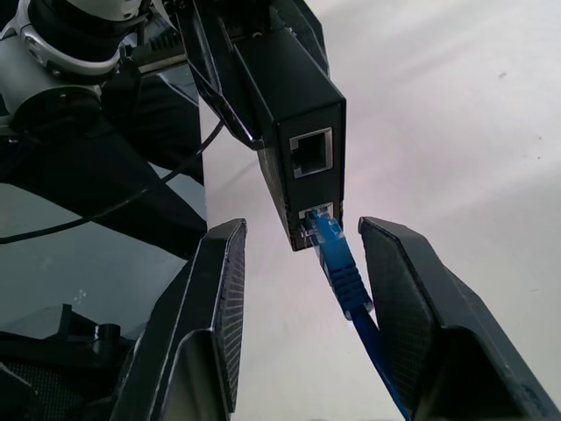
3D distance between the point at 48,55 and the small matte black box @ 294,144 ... 20.4 centimeters
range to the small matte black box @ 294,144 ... 8.2 centimeters
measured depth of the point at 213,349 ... 6.0 centimeters
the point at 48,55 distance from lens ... 20.7 centimeters
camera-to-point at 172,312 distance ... 6.2 centimeters
